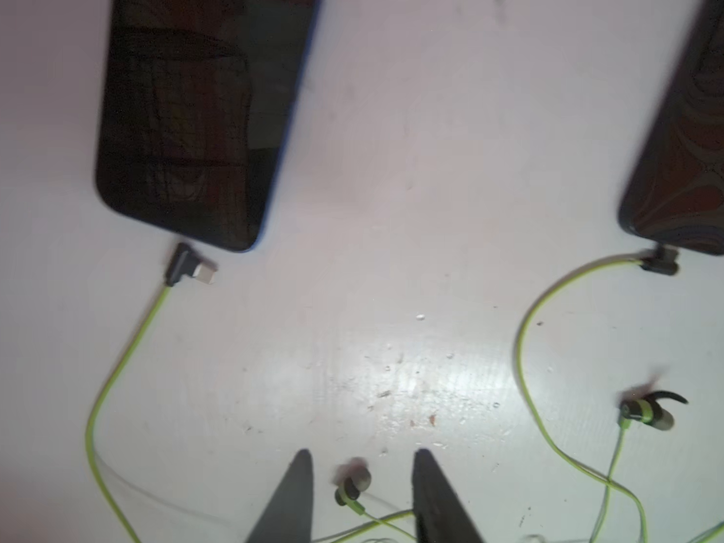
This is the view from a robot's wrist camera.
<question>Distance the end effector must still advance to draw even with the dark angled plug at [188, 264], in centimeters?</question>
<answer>7.8 centimeters from the fingertips.</answer>
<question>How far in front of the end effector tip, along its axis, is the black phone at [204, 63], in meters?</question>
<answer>0.086 meters forward.</answer>
